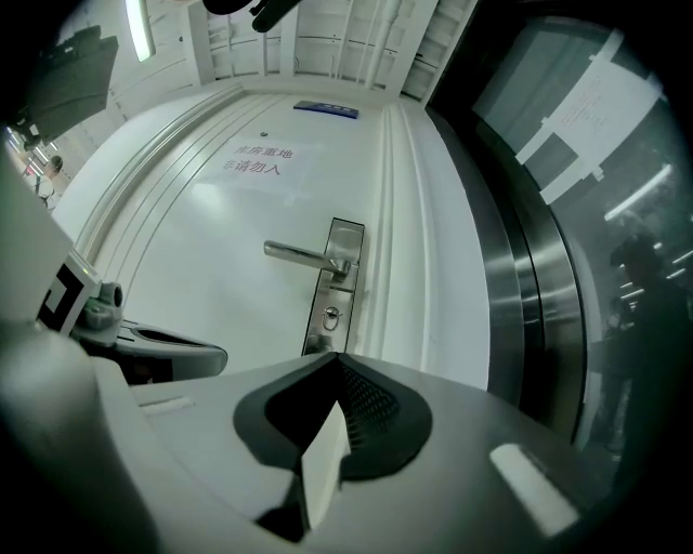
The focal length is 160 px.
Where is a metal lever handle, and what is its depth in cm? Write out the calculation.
Pixel: (279, 251)
Endpoints: (264, 247), (348, 269)
Span in pixels = sqrt((348 - 264)**2 + (269 - 247)**2) = 87 px
Real span ~ 12.4 cm
Depth = focal length * real span / span in pixels = 160 * 12.4 / 87 = 22.8 cm
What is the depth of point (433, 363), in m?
0.21
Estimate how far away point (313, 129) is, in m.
0.45
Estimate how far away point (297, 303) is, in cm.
26.6
